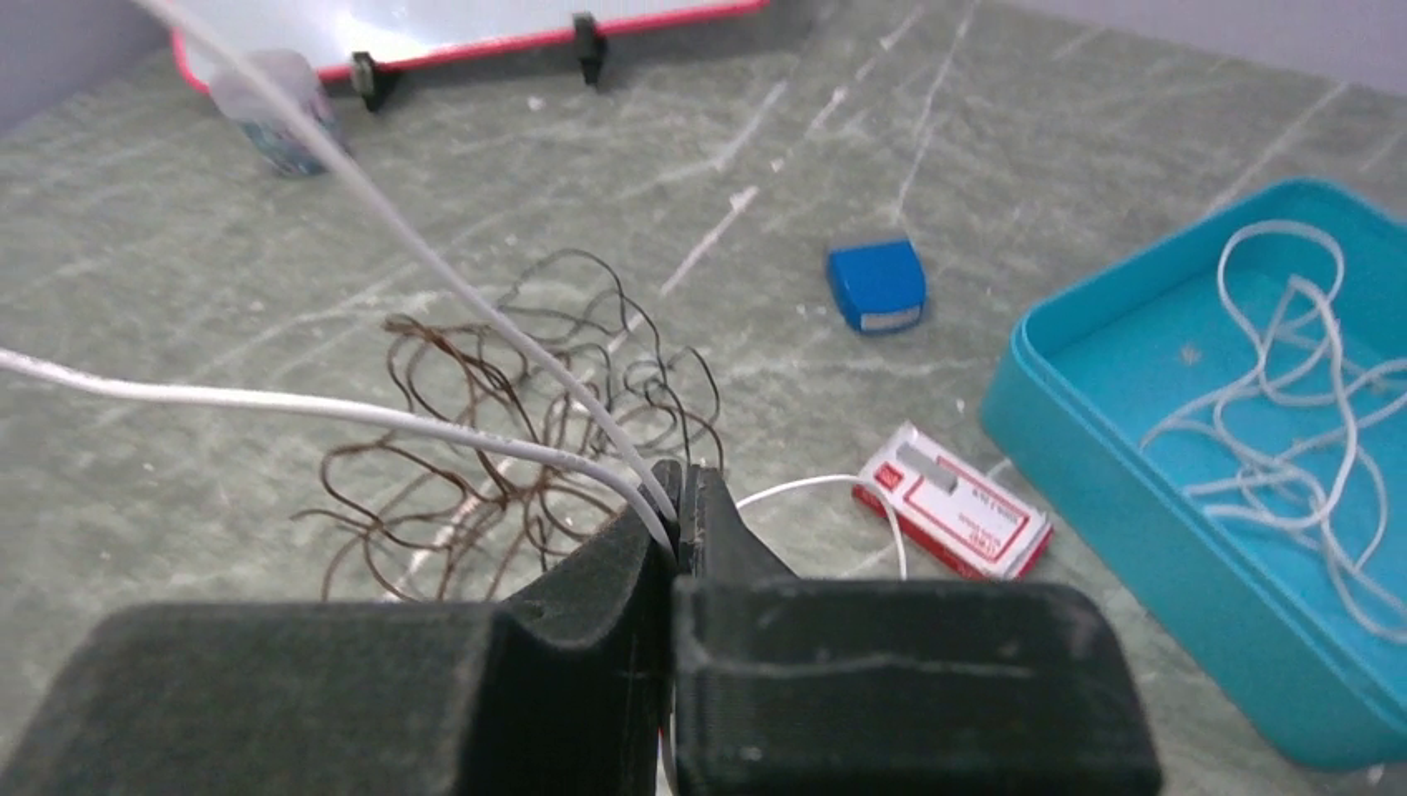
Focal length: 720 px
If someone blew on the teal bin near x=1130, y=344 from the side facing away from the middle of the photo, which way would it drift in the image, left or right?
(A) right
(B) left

B

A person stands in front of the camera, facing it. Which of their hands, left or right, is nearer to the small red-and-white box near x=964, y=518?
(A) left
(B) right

A

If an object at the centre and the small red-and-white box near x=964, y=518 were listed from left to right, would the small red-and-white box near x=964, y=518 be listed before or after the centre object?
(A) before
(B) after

B

